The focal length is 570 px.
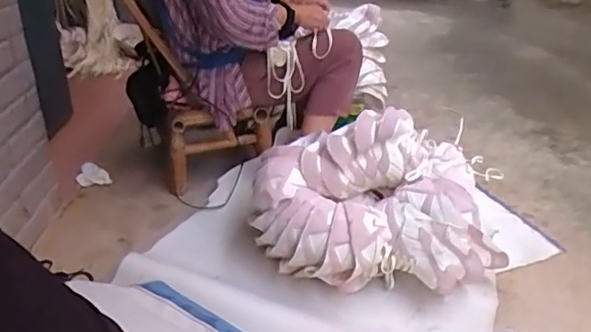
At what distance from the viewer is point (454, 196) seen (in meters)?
1.194

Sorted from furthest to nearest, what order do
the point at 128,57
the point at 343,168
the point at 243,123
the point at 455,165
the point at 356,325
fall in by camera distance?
the point at 128,57, the point at 243,123, the point at 455,165, the point at 343,168, the point at 356,325

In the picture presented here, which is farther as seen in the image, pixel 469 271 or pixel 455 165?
pixel 455 165

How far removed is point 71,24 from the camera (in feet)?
8.740

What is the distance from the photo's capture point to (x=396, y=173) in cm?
126.5

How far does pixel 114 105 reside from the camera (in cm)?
217.4

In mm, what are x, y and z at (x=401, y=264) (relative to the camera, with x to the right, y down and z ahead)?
(225, 209, 1207)

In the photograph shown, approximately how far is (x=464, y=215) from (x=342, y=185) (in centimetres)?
26.4

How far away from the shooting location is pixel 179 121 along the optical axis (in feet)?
4.908

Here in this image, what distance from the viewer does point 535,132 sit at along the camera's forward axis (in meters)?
2.124

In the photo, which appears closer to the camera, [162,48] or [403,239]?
[403,239]

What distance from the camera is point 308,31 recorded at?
152.3 centimetres

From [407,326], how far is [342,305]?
0.137 meters

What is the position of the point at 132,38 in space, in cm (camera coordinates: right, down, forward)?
(-74.0, -57.7, 258.3)

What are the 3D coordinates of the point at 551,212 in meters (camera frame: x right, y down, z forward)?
(0.706, 0.128, 1.572)

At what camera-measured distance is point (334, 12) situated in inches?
62.49

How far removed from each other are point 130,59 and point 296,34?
3.974 ft

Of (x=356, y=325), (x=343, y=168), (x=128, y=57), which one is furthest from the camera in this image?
(x=128, y=57)

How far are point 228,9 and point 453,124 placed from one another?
1151 mm

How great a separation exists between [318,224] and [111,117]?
1.283 metres

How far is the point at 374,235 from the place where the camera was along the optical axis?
1126mm

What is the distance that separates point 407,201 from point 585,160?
1031 mm

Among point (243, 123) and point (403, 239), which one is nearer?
point (403, 239)
